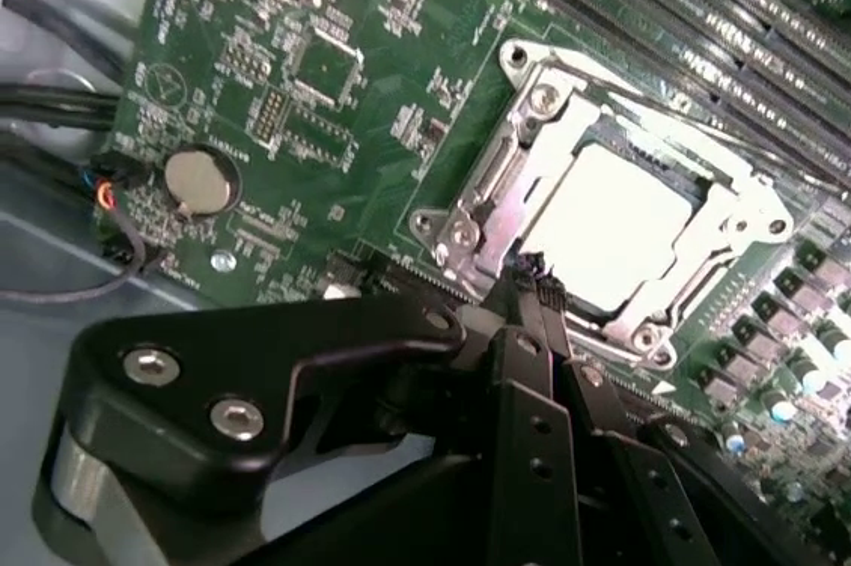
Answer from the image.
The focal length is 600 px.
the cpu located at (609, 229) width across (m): 0.04
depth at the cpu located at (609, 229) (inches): 7
